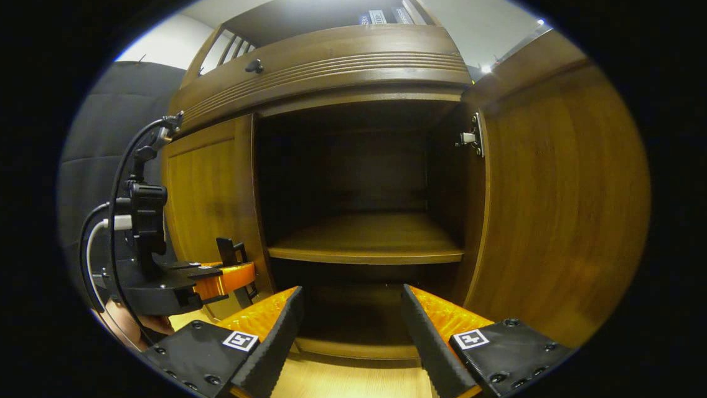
Prompt: How do the spot at pixel column 427, row 228 and the small dark knob at column 254, row 66 compare, which is closer to the camera?
Response: the small dark knob at column 254, row 66

Prompt: I'd like the distance from the camera to the wooden shelf at column 370, row 238. (in millimeters)
Response: 314 mm

Prompt: Please compute the straight-line distance between the wooden shelf at column 370, row 238 and the small dark knob at column 254, row 66. (in millimeters)
Response: 350 mm

